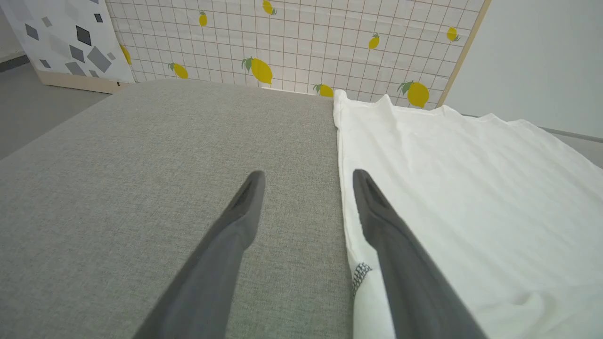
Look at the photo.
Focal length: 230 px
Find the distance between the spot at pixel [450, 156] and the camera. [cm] Somewhere near 27.3 cm.
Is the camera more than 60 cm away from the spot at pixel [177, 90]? no
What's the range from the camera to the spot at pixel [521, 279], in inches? I'd say 6.4 in.
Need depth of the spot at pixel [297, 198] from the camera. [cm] Roughly 20.5 cm.
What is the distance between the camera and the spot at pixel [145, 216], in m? I'd say 0.183 m.
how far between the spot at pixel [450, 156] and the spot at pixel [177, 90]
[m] Somewhere around 0.408 m.
